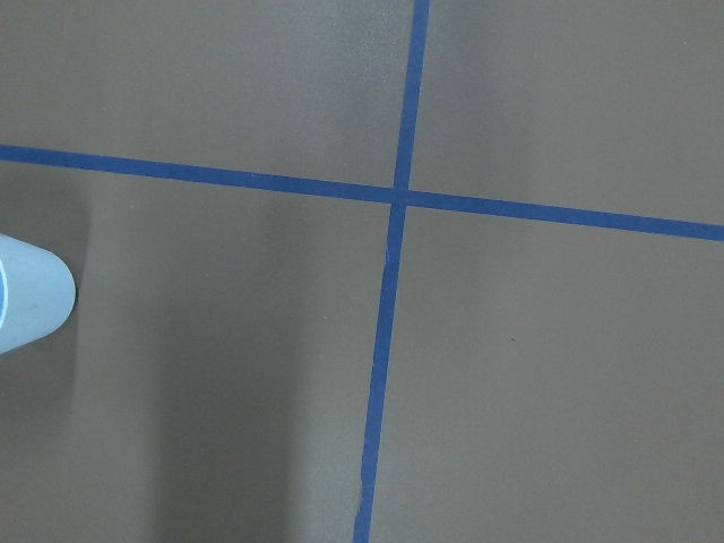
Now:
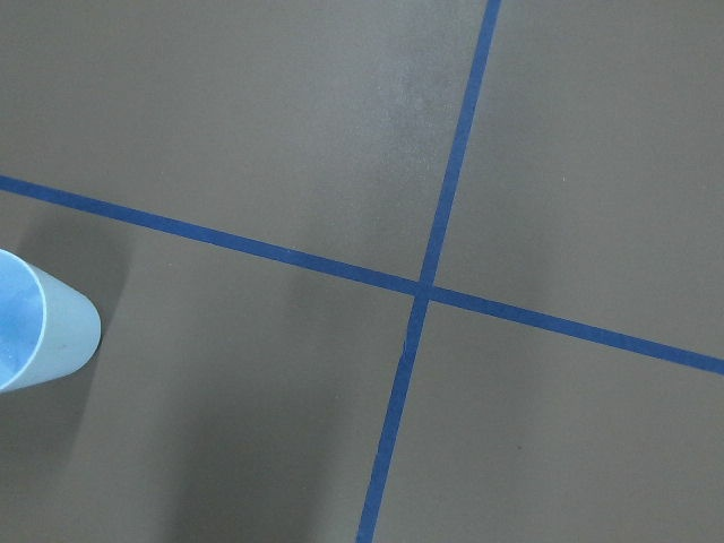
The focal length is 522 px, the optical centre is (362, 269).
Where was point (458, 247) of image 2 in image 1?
[430, 145]
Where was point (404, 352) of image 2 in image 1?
[387, 262]
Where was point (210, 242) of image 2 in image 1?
[170, 177]
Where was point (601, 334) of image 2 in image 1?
[586, 216]
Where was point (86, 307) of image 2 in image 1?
[52, 262]
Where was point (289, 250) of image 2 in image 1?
[253, 174]
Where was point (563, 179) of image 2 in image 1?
[535, 55]
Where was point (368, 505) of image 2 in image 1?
[371, 414]
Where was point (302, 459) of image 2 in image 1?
[300, 381]
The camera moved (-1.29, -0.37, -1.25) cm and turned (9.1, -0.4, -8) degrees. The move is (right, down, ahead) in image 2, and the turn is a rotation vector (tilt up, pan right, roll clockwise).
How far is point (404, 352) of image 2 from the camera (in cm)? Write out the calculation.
In image 1: (387, 262)
Lens distortion: small
Corrected for the turn = (387, 262) rotated by (-9.1, 0.4, 8) degrees = (386, 349)
Shift in x = 386 - 404 = -18 px
Pixels from centre = 386 - 362 = 24 px
Depth = (focal length · move right - pixels from centre · move ahead) / shift = (522 · (-1.29) - 24 · (-1.25)) / (-18) = (-673.38 - (-30)) / (-18) = -643.38 / (-18) = 35.7 cm
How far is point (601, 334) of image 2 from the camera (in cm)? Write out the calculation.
In image 1: (586, 216)
Lens distortion: small
Corrected for the turn = (586, 216) rotated by (-9.1, 0.4, 8) degrees = (590, 331)
Shift in x = 590 - 601 = -11 px
Pixels from centre = 590 - 362 = 228 px
Depth = (focal length · move right - pixels from centre · move ahead) / shift = (522 · (-1.29) - 228 · (-1.25)) / (-11) = (-673.38 - (-285)) / (-11) = -388.38 / (-11) = 35.3 cm
